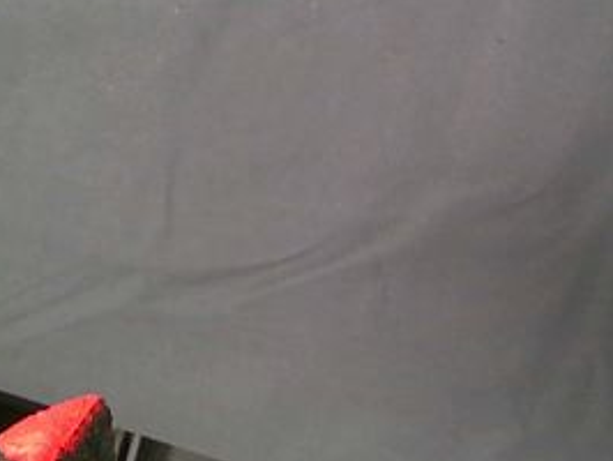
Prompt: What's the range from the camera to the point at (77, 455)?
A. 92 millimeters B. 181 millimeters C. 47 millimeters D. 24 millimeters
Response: A

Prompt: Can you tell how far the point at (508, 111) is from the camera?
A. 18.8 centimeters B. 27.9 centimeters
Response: B

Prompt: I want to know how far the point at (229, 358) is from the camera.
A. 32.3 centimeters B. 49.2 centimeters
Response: A

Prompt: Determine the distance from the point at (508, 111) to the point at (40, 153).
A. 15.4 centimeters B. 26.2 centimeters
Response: A

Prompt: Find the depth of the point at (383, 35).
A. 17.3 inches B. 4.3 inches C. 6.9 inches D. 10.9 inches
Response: D

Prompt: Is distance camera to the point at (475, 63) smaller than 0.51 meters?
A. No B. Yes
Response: B

